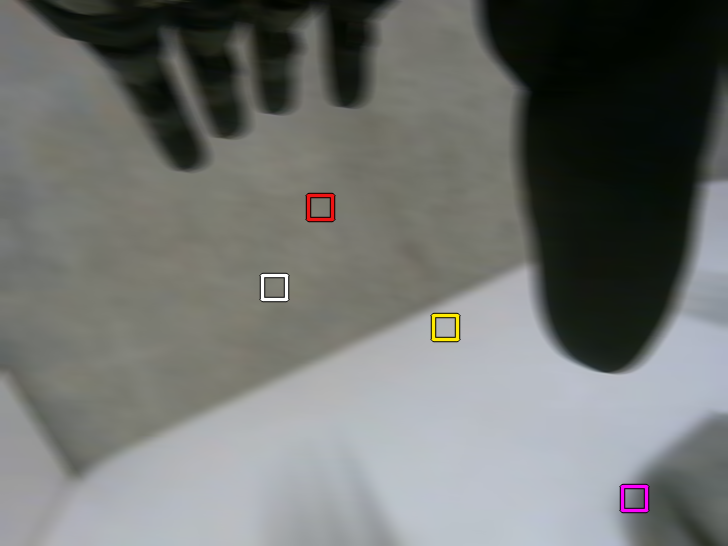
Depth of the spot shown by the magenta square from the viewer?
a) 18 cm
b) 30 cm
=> b
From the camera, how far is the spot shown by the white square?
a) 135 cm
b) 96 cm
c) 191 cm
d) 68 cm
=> d
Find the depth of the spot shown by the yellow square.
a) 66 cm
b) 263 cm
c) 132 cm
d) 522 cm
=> a
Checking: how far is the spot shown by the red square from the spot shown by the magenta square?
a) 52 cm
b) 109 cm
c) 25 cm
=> a
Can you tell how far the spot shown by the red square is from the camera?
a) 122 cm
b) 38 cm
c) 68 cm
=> c
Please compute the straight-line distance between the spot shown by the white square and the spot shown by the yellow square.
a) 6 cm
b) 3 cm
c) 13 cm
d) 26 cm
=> d
